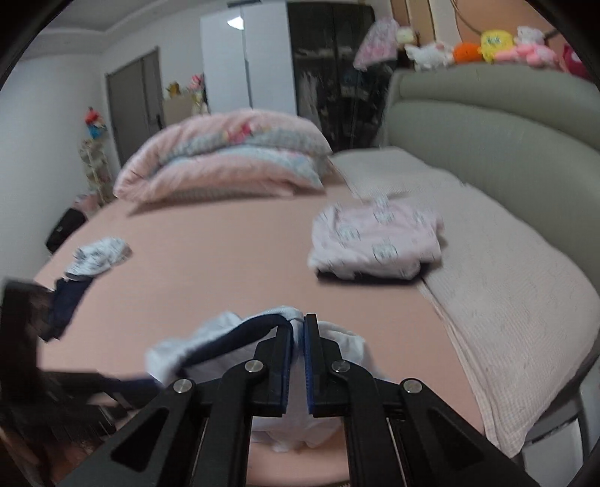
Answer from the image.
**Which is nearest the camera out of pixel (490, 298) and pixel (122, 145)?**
Pixel (490, 298).

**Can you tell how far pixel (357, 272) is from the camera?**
16.7 inches.

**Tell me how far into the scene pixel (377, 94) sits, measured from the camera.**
64.4 inches.

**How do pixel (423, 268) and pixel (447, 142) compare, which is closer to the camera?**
Pixel (423, 268).

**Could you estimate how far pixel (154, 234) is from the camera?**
26.8 inches.

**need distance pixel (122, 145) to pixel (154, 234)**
99.5 inches.

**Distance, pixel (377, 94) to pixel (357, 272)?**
80.7 inches.

